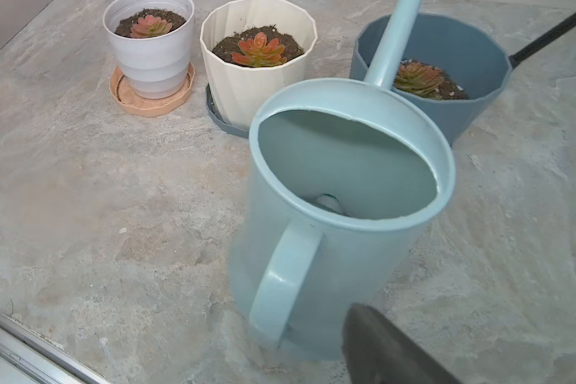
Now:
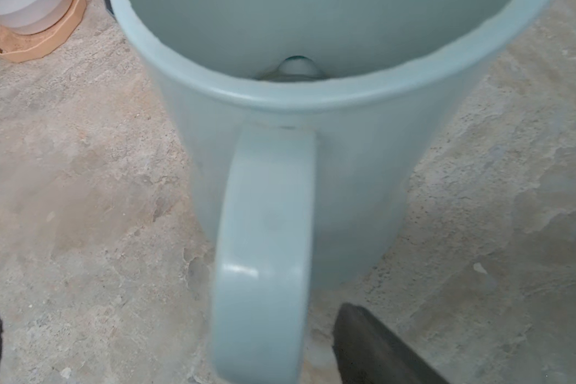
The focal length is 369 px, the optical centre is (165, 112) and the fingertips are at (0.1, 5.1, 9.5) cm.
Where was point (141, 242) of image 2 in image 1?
[181, 275]
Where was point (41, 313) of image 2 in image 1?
[97, 293]
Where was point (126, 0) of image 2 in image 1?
[258, 142]
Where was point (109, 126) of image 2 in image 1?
[182, 186]
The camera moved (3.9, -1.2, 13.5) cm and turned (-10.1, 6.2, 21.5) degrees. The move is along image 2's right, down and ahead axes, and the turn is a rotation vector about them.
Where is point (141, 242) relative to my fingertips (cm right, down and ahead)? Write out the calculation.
Same point in image 1: (181, 275)
Lens distortion: small, but non-square pixels can throw off triangulation
Estimated depth ≈ 29.1 cm
Right of the camera ≈ -1.9 cm
Down from the camera ≈ 9.6 cm
Offset = (right, down, depth) - fingertips = (-1.9, 9.6, 29.1) - (0.1, 5.1, 9.5) = (-2.0, 4.5, 19.6) cm
Between the fingers? no
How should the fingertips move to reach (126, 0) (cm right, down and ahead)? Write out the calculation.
Same point in image 1: (258, 142)
Lens distortion: small
Without the rotation = (258, 142) rotated by (10.1, -6.2, -21.5) degrees = (210, 50)
Shift in x = 210 - 126 = 84 px
Pixels from centre = 210 - 165 = 45 px
Depth = (focal length × move right - pixels from centre × move ahead) / shift = (369 × 3.9 - 45 × 13.5) / 84 = (1439.1 - 607.5) / 84 = 831.6 / 84 = 9.9 cm
Right of the camera ≈ -1.0 cm
Down from the camera ≈ -2.8 cm
Offset = (right, down, depth) - fingertips = (-1.0, -2.8, 9.9) - (0.1, 5.1, 9.5) = (-1.1, -7.9, 0.4) cm
Between the fingers? no
